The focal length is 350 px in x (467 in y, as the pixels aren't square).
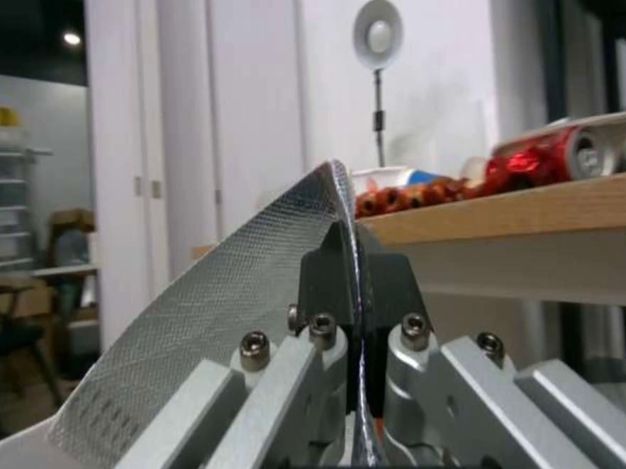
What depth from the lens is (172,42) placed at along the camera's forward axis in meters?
1.32

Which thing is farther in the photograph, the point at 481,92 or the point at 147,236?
the point at 147,236

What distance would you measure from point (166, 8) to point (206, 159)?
1.527 ft

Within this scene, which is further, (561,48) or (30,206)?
(30,206)

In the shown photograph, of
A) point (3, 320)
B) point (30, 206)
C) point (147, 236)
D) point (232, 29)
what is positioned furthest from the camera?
point (30, 206)

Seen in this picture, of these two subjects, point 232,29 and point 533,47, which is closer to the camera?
point 533,47

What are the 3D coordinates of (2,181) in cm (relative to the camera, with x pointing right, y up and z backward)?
(-295.2, 38.3, -332.2)

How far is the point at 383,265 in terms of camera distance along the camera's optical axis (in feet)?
0.40

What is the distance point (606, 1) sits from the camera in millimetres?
950

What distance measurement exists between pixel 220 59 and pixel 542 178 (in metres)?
1.25

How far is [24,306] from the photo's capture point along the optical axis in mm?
2670

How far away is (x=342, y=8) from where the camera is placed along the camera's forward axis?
134.8cm

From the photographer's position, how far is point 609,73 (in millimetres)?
1087

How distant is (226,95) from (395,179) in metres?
0.88

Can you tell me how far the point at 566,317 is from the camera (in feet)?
2.89

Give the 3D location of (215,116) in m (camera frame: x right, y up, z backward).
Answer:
(-0.378, 0.346, -1.355)

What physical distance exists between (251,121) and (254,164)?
13.2 centimetres

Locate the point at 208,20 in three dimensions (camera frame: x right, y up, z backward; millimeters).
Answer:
(-413, 635, -1361)

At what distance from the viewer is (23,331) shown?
2283 mm

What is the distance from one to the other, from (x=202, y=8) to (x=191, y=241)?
69.0 cm

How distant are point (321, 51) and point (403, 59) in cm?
46.2

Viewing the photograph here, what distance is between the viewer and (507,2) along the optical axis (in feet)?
3.03

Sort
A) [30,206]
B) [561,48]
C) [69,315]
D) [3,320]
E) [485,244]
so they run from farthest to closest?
[30,206], [69,315], [3,320], [561,48], [485,244]
